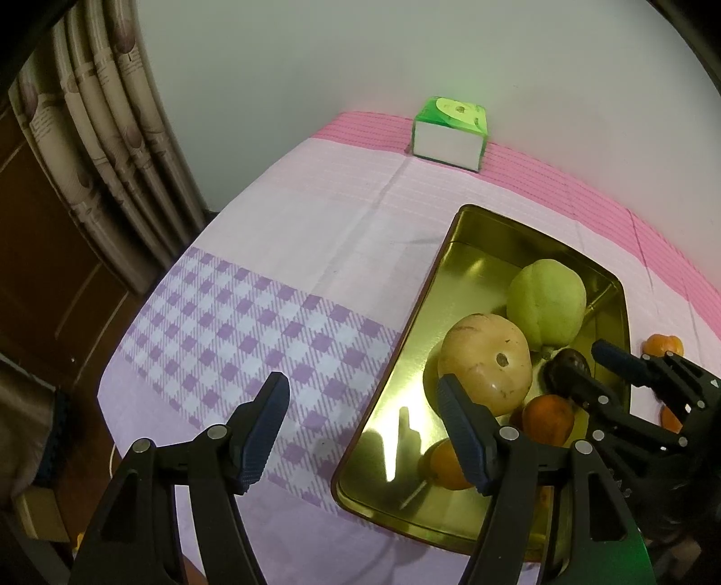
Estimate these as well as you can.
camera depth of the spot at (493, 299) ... 21.5 cm
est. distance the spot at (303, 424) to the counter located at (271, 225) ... 19.5 cm
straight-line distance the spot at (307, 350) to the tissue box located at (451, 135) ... 30.6 cm
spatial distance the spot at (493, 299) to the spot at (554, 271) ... 6.5 cm
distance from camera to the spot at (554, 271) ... 15.8 cm
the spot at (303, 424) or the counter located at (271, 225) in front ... the spot at (303, 424)
